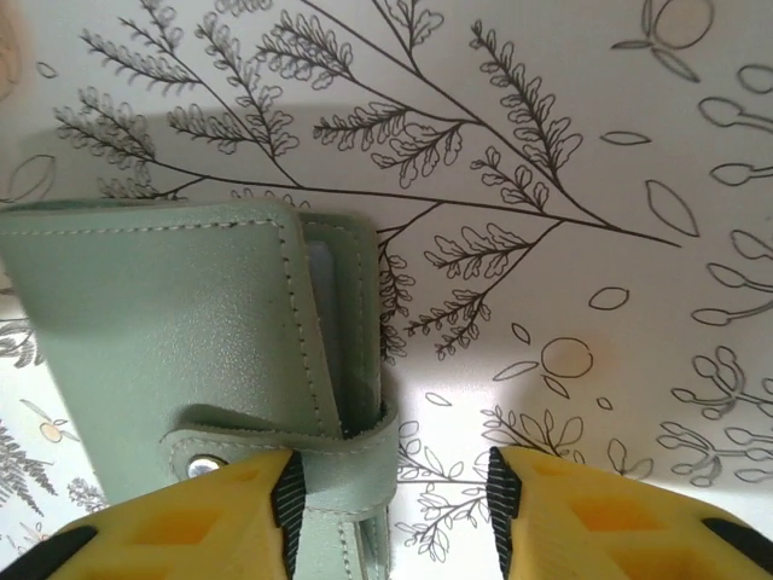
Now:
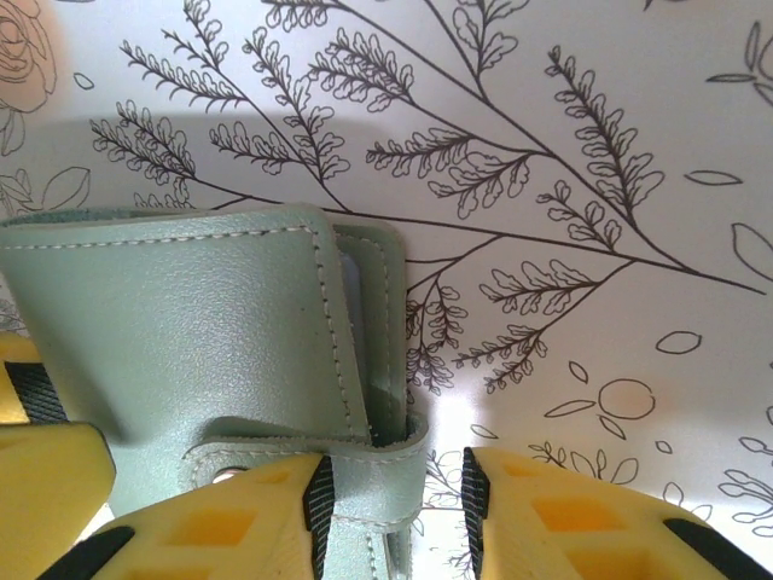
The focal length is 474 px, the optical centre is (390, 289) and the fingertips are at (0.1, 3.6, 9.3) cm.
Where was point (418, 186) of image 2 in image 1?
[362, 159]
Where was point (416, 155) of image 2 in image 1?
[358, 128]
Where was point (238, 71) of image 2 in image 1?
[192, 55]
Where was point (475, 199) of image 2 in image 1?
[415, 169]
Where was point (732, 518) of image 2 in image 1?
[671, 471]
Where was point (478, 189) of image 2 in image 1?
[417, 158]
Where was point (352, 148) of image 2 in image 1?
[300, 124]
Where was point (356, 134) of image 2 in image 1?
[303, 111]
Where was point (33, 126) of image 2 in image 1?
out of view
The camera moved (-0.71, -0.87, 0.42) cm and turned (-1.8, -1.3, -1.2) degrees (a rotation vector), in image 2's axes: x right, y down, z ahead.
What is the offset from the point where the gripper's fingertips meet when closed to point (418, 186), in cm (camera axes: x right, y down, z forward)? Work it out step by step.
Same point in image 1: (362, 159)
Lens distortion: small
Corrected for the turn = (362, 159) rotated by (1.8, 1.3, 1.2) degrees = (375, 143)
Parallax in x = 375 − 418 = -43 px
Pixels from centre = 375 − 390 = -15 px
Depth = (focal length × move right − pixels from centre × move ahead) ÷ parallax = (474 × (-0.71) − (-15) × 0.42) ÷ (-43) = (-336.54 − (-6.3)) ÷ (-43) = -330.24 ÷ (-43) = 7.7 cm
Right of the camera = (x − centre x) × depth ÷ focal length = (418 − 390) × 7.7 ÷ 474 = 0.5 cm
Down from the camera = (y − centre y) × depth ÷ focal length = (186 − 289) × 7.7 ÷ 474 = -1.7 cm
Offset = (right, down, depth) − fingertips = (0.5, -1.7, 7.7) − (0.1, 3.6, 9.3) = (0.4, -5.3, -1.6) cm
Would the fingertips close on that exact spot? no
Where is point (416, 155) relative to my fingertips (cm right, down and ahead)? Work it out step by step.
Same point in image 1: (358, 128)
Lens distortion: small
Corrected for the turn = (358, 128) rotated by (1.8, 1.3, 1.2) degrees = (372, 111)
Parallax in x = 372 − 416 = -44 px
Pixels from centre = 372 − 390 = -18 px
Depth = (focal length × move right − pixels from centre × move ahead) ÷ parallax = (474 × (-0.71) − (-18) × 0.42) ÷ (-44) = (-336.54 − (-7.56)) ÷ (-44) = -328.98 ÷ (-44) = 7.5 cm
Right of the camera = (x − centre x) × depth ÷ focal length = (416 − 390) × 7.5 ÷ 474 = 0.4 cm
Down from the camera = (y − centre y) × depth ÷ focal length = (155 − 289) × 7.5 ÷ 474 = -2.1 cm
Offset = (right, down, depth) − fingertips = (0.4, -2.1, 7.5) − (0.1, 3.6, 9.3) = (0.3, -5.7, -1.8) cm
Would the fingertips close on that exact spot? no
